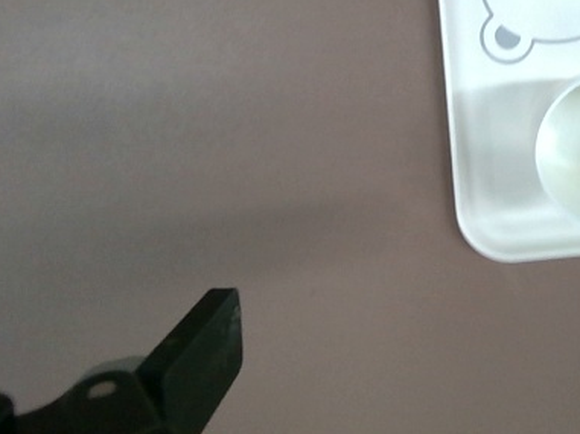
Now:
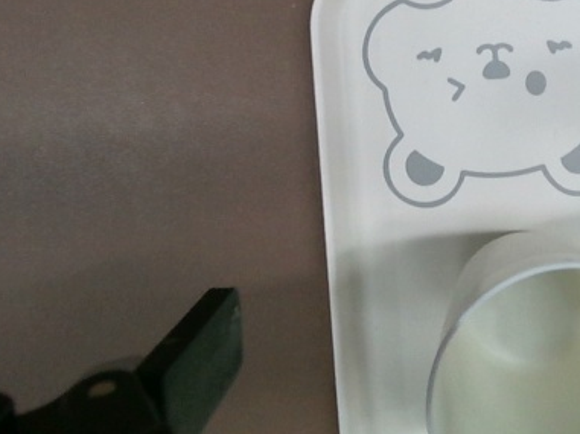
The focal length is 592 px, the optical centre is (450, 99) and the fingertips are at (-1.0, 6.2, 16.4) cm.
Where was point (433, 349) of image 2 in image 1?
[514, 157]
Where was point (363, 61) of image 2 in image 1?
out of view
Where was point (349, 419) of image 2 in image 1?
[460, 203]
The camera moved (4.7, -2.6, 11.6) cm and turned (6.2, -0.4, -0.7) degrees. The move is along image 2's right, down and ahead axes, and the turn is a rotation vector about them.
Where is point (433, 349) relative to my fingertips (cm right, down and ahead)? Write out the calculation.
In image 1: (514, 157)
Lens distortion: small
Corrected for the turn = (514, 157) rotated by (-6.2, 0.4, 0.7) degrees = (518, 224)
Disparity in y = 224 - 349 = -125 px
Pixels from centre = 224 - 99 = 125 px
Depth = (focal length * move down - pixels from centre * move ahead) / disparity = (592 * (-2.6) - 125 * 11.6) / (-125) = (-1539.2 - 1450) / (-125) = -2989.2 / (-125) = 23.9 cm
Right of the camera = (x - centre x) * depth / focal length = (433 - 450) * 23.9 / 592 = -0.7 cm
Down from the camera = (y - centre y) * depth / focal length = (349 - 99) * 23.9 / 592 = 10.1 cm
From the fingertips = (right, down, depth) - fingertips = (-0.7, 10.1, 23.9) - (-1.0, 6.2, 16.4) = (0.3, 3.9, 7.5) cm
Would the fingertips close on that exact spot? no
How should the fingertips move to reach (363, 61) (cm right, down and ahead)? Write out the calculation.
In image 1: out of view, so can't triangulate
Depth by eye ≈ 23.4 cm
Right of the camera = (x - centre x) * depth / focal length = (363 - 450) * 23.4 / 592 = -3.4 cm
Down from the camera = (y - centre y) * depth / focal length = (61 - 99) * 23.4 / 592 = -1.5 cm
From the fingertips = (right, down, depth) - fingertips = (-3.4, -1.5, 23.4) - (-1.0, 6.2, 16.4) = (-2.4, -7.7, 7.0) cm
Would the fingertips close on that exact spot? no
